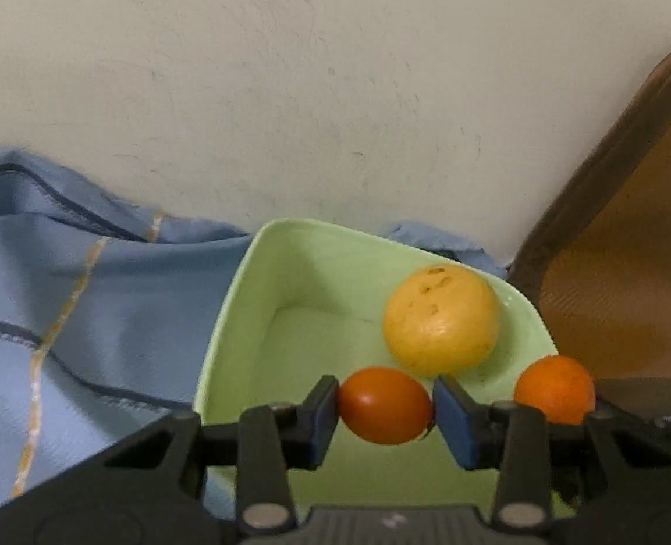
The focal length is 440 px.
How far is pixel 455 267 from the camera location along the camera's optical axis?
0.232 meters

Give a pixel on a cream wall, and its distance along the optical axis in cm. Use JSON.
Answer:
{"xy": [324, 59], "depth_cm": 20.9}

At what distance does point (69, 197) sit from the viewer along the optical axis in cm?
22.0

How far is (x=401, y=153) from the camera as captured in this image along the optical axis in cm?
25.8

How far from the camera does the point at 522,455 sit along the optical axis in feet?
0.239

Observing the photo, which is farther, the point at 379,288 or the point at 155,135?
the point at 379,288

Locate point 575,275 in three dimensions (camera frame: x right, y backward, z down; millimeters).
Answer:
(203, -329, 2)

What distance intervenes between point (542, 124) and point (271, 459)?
263mm

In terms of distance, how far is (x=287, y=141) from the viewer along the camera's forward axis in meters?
0.242

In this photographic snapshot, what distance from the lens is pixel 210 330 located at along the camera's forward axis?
227 millimetres

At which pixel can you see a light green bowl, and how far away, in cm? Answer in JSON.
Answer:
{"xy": [244, 316], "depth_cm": 19.3}

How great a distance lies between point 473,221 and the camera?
0.304m

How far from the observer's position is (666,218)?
29.5cm

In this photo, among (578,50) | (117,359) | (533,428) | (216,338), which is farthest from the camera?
(578,50)

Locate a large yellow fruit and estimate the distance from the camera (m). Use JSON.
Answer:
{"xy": [441, 319], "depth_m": 0.211}

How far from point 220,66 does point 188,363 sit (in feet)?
0.498

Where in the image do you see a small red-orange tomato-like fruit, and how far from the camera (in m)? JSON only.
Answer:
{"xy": [386, 406], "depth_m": 0.132}

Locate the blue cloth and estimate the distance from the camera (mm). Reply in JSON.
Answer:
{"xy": [34, 305], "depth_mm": 179}

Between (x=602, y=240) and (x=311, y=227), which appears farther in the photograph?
(x=602, y=240)

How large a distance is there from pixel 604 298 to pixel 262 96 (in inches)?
13.05

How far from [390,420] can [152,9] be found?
8.37 inches

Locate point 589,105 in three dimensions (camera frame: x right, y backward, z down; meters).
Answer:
(0.167, -0.240, -0.116)
